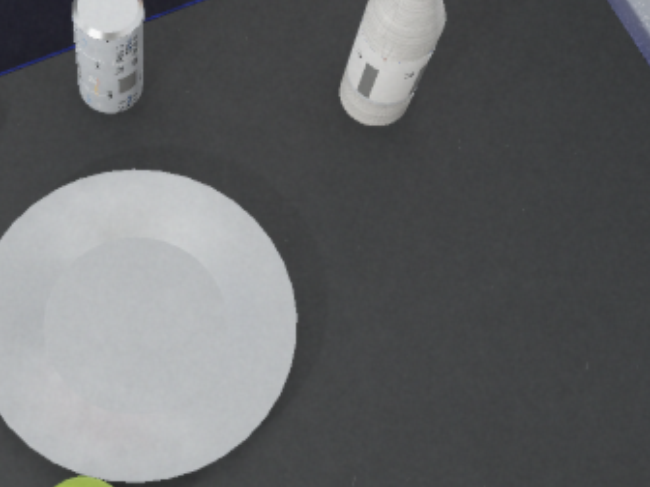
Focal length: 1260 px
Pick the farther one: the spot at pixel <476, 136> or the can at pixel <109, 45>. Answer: spot at pixel <476, 136>
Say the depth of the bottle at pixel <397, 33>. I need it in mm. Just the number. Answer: 928
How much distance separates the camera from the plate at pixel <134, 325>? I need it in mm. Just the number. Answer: 974
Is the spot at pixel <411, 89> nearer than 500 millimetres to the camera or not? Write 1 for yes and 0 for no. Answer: 0
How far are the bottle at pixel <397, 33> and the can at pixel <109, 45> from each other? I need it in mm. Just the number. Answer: 213
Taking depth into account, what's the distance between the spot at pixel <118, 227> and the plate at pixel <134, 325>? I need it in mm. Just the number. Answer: 81
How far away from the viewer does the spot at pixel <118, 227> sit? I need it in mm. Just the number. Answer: 996
